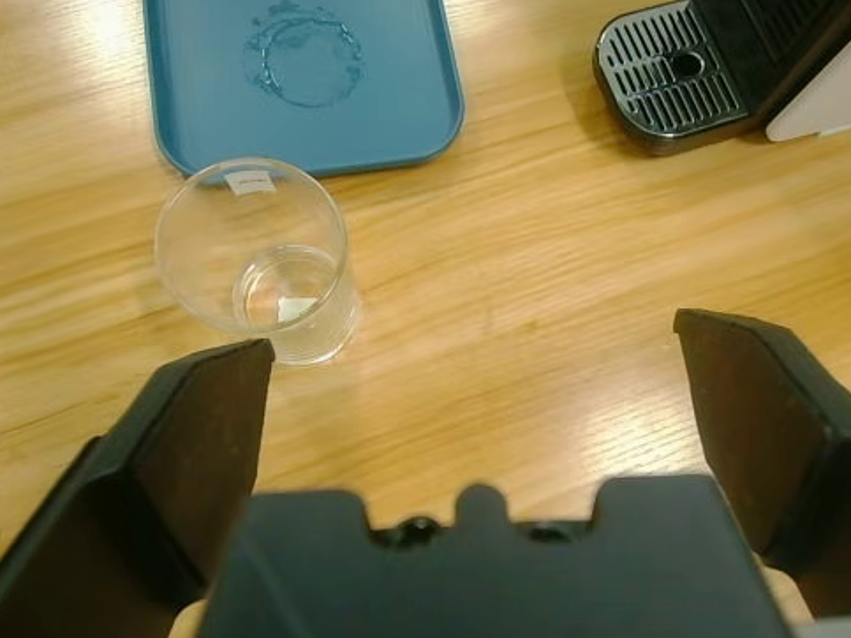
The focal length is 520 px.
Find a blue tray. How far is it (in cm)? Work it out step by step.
Location: (300, 39)
Edge pixels: (148, 48), (450, 48)
Apparent size = 450 - 148 = 302 px
Actual size ≈ 17.1 cm
Distance from the camera = focal length * actual size / apparent size = 520 * 17.1 / 302 = 29.4 cm
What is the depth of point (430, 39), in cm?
31.6
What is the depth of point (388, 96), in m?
0.307
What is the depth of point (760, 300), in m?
0.312
